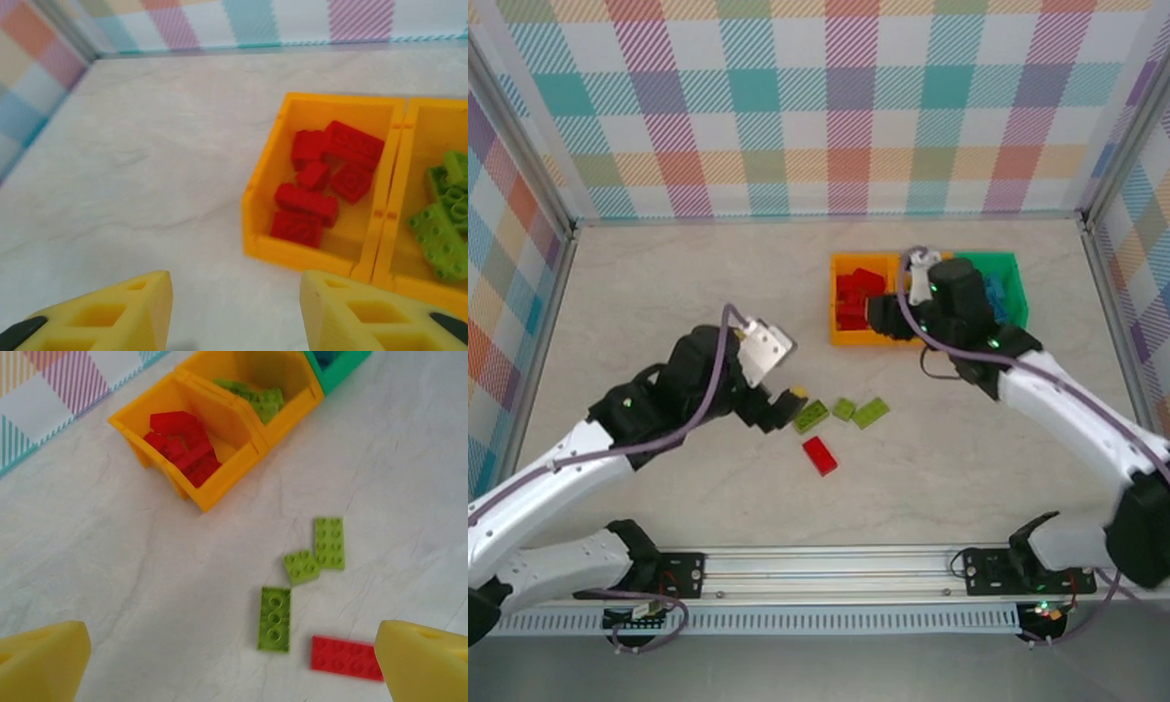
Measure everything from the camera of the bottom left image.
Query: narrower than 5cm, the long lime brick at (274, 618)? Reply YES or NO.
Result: YES
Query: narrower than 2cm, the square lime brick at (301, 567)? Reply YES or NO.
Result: NO
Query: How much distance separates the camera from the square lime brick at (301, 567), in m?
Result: ~0.308m
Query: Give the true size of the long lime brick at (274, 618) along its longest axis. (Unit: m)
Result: ~0.062m
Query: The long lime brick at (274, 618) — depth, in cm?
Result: ~28.7cm
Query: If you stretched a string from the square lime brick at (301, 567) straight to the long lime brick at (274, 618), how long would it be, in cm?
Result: ~6.2cm
